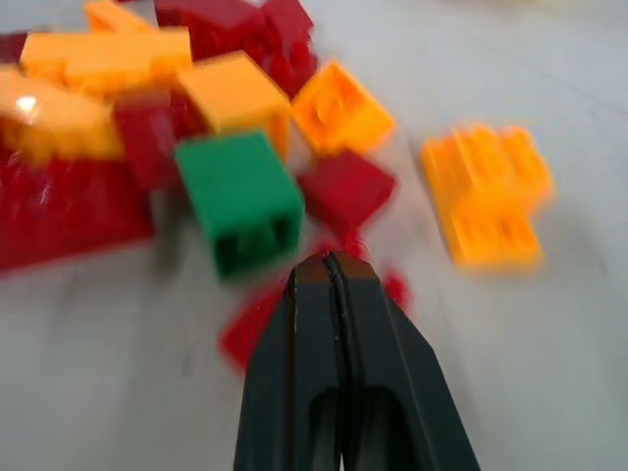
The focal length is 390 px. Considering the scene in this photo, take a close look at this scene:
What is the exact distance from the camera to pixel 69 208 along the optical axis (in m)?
0.130

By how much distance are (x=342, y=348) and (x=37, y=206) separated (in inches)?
4.68

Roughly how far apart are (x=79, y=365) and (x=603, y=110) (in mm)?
269

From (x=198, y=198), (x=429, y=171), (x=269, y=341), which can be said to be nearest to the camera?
(x=269, y=341)

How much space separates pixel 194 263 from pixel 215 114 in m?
0.054

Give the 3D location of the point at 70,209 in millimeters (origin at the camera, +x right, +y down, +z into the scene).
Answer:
(-81, -9, 130)

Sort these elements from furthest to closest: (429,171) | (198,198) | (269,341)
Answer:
(429,171) > (198,198) > (269,341)

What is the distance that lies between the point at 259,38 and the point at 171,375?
0.151 meters

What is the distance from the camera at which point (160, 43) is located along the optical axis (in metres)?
0.153

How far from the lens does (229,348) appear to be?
0.117 m

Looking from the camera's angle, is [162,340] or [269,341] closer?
[269,341]

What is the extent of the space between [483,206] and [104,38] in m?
0.162

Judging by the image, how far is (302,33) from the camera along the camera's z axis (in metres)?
0.189

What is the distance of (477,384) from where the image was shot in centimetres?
12.0

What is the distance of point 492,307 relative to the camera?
13.6 centimetres

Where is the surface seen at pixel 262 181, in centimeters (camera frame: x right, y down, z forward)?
(-1.5, -1.7, 12.1)

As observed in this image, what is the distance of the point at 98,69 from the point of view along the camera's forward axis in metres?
0.142

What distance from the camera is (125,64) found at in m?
0.145

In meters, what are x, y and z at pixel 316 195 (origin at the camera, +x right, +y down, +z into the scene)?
(0.003, -0.015, 0.144)

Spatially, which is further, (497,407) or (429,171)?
(429,171)

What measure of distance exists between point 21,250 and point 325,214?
0.104m

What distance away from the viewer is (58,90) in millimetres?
136
